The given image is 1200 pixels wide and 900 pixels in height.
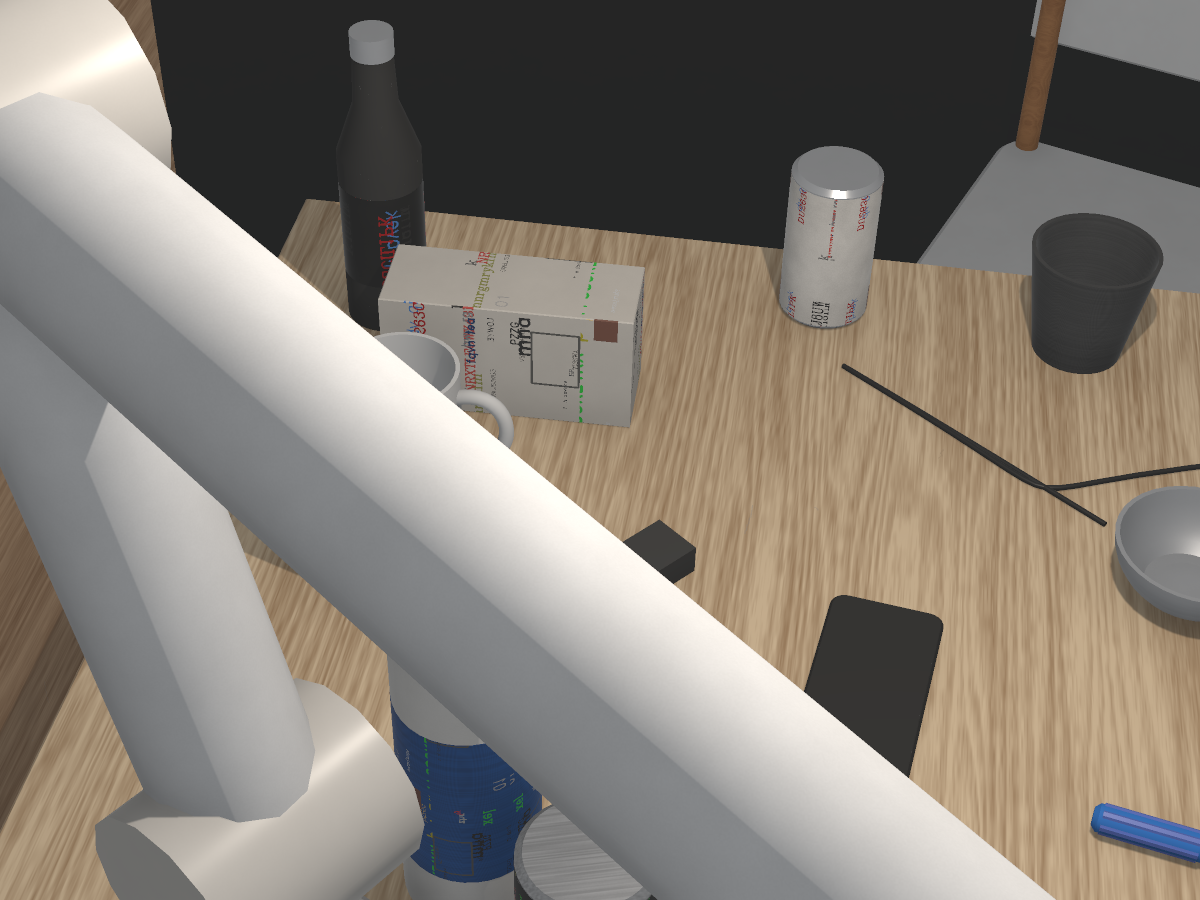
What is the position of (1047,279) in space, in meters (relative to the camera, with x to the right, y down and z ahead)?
(0.314, -0.120, 1.365)

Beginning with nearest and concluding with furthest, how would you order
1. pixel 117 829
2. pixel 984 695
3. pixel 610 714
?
pixel 610 714
pixel 117 829
pixel 984 695

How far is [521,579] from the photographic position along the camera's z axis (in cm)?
59.7

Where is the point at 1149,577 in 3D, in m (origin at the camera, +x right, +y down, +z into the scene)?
(0.353, 0.082, 1.248)

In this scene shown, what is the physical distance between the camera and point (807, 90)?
341.2 centimetres

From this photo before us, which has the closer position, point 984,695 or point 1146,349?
point 984,695

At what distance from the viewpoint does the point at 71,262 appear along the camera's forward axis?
66.8 cm

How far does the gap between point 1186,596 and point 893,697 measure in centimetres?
19.2

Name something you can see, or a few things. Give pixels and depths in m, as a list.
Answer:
- cup (1085, 311): 1.362 m
- box (526, 327): 1.309 m

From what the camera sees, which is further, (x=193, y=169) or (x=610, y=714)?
(x=193, y=169)

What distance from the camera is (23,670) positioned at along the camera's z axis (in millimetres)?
1384

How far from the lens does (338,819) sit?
2.838ft

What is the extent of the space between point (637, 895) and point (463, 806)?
0.339ft

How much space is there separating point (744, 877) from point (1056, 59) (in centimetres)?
316.4

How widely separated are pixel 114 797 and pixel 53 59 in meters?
0.527

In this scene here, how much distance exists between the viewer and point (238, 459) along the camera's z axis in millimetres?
637

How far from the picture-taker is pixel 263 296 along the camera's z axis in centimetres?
65.5

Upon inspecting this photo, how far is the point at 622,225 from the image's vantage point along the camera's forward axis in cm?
309.1
